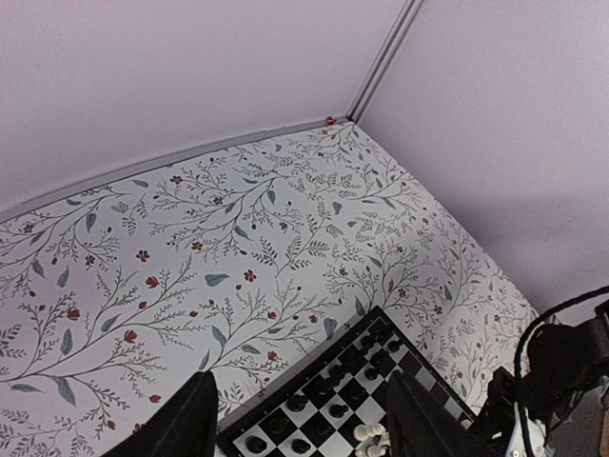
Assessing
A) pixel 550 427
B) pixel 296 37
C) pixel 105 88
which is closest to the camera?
pixel 550 427

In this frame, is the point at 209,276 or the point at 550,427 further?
the point at 209,276

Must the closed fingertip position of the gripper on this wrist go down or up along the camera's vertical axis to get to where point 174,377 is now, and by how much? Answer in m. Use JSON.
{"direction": "down", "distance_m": 0.112}

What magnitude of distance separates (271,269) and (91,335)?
0.246 m

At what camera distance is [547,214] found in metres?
0.566

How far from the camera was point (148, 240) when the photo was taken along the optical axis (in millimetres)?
394

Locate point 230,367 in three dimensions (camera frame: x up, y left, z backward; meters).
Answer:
(-0.160, 0.079, -0.333)

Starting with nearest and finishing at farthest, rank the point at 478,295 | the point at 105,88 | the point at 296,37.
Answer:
1. the point at 105,88
2. the point at 296,37
3. the point at 478,295

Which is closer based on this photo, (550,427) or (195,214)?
(550,427)

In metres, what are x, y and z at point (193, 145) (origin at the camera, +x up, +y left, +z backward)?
(0.141, 0.193, -0.549)

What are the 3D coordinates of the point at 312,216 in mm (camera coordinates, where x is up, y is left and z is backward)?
(12, -18, -527)

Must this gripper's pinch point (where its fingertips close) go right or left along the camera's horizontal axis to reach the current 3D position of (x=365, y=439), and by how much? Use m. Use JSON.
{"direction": "right", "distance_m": 0.072}

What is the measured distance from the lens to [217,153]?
54.2 centimetres

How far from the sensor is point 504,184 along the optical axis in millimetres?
622

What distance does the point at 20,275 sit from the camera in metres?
0.289

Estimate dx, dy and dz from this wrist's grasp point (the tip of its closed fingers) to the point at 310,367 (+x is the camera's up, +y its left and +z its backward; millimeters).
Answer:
(-114, -10, -255)

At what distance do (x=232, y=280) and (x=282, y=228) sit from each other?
12.0 cm

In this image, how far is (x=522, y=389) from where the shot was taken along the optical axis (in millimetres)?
258

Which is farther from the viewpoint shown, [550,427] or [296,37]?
[296,37]

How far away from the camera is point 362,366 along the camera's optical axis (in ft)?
1.212

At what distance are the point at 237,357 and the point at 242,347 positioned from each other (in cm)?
1.4

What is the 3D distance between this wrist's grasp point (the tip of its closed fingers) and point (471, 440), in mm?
55

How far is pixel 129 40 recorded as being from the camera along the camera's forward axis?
323mm

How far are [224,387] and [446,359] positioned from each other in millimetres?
331

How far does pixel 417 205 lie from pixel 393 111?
0.264 meters

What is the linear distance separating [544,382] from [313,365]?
0.248m

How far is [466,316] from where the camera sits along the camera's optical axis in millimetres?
508
